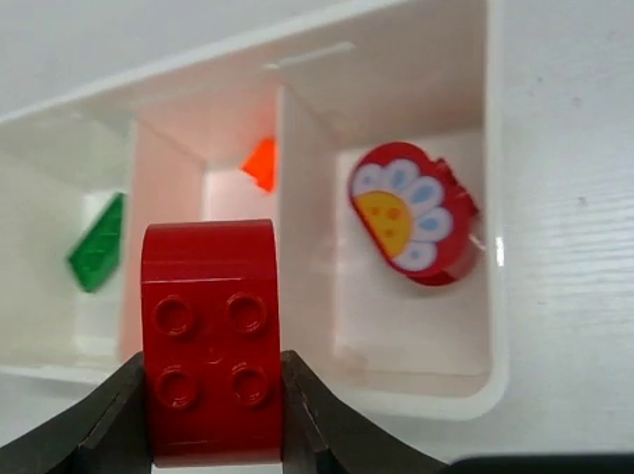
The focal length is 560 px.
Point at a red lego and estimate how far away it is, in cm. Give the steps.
Position in the image: (214, 410)
Edge pixels: (206, 222), (216, 464)
Apparent size = sqrt((216 - 206)^2 + (464 - 222)^2) = 242 px
Actual size: about 5.8 cm
Depth = focal length * actual size / apparent size = 560 * 5.8 / 242 = 13.4 cm
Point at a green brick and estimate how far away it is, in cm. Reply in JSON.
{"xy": [93, 260], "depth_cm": 36.7}
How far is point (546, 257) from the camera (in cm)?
23.4
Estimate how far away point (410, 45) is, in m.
0.207
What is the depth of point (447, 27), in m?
0.193
